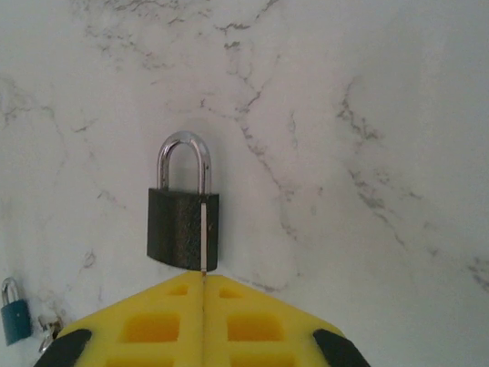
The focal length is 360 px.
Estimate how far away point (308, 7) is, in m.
0.114
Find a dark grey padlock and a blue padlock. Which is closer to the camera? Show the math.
Dark grey padlock: at (184, 218), depth ≈ 13.0 cm
Blue padlock: at (15, 315), depth ≈ 23.1 cm
Comparison: 13.0 < 23.1
Closer to the camera: dark grey padlock
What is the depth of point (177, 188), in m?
0.150
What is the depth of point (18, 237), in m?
0.249
